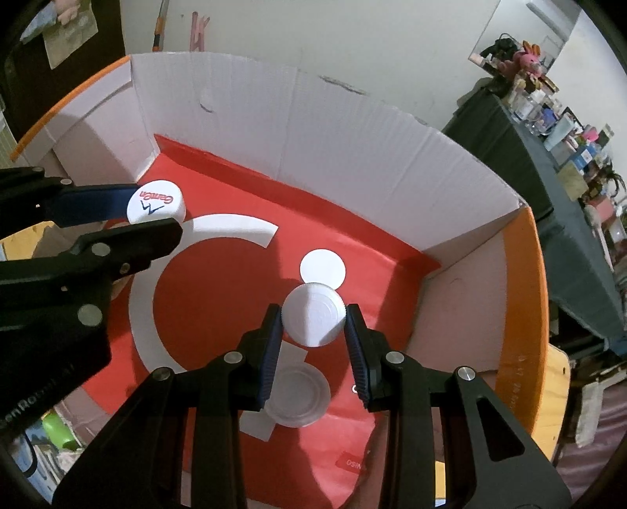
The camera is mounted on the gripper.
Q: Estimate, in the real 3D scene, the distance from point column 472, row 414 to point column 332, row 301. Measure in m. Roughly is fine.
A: ~0.08 m
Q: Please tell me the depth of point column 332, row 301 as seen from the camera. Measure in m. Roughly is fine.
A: ~0.11 m
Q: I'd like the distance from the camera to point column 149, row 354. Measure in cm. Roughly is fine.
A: ~12 cm
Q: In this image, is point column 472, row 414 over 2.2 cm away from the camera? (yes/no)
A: yes
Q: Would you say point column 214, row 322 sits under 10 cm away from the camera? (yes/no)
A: no
